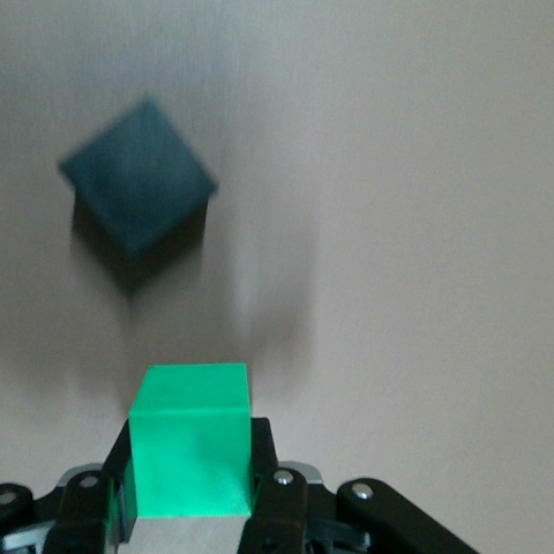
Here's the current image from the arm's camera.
For my lab report, what is the width of the green cube?

About 0.034 m

In the real world, how long is the green cube?

About 0.047 m

Work out how far the green cube is from the camera's viewpoint.

About 0.125 m

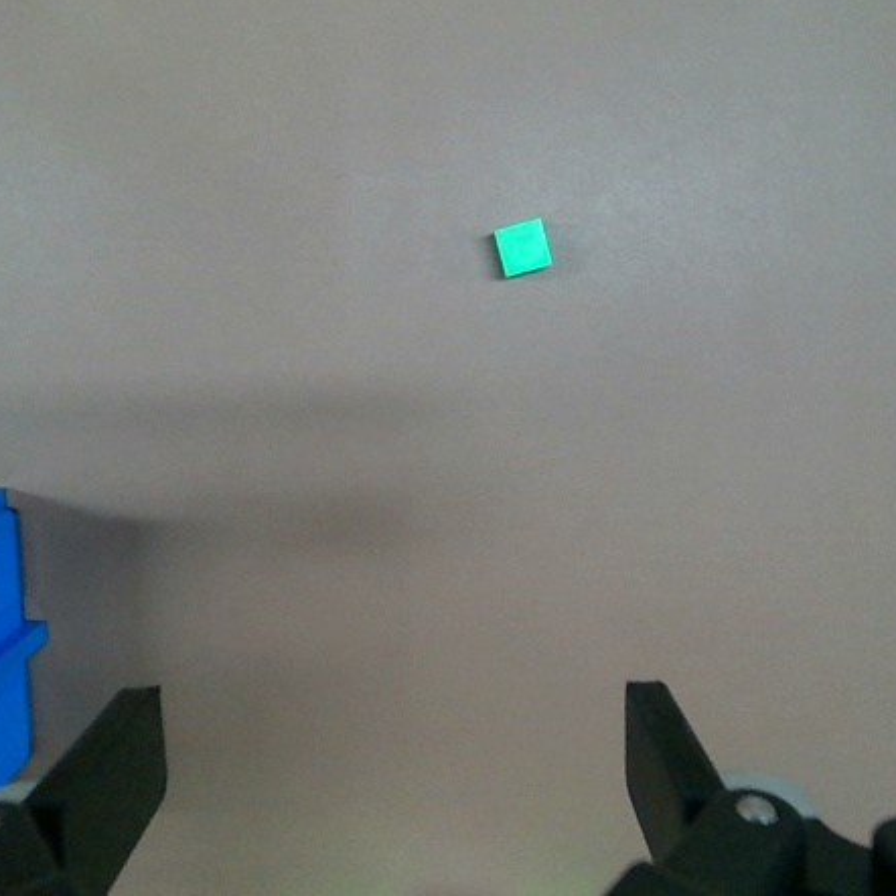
Work out how far the green cube is from the camera's viewpoint.

About 0.573 m

